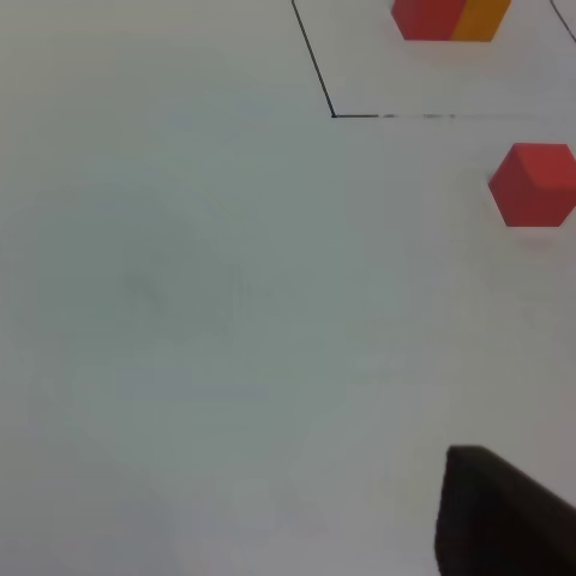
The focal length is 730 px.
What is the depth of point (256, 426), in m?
0.387
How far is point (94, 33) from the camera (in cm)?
58.4
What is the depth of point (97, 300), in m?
0.428
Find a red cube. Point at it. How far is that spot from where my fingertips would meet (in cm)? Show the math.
Where the fingertips would meet: at (218, 469), depth: about 12.4 cm
Red cube: at (533, 183), depth: about 46.3 cm
Forward = object depth - fingertip depth = 46.3 - 12.4 = 33.9 cm
Right of the fingertips: about 20.7 cm
Down from the fingertips: about -9.9 cm
Distance = sqrt(forward^2 + right^2 + down^2) = sqrt(33.9^2 + 20.7^2 + (-9.9)^2) = 40.9 cm
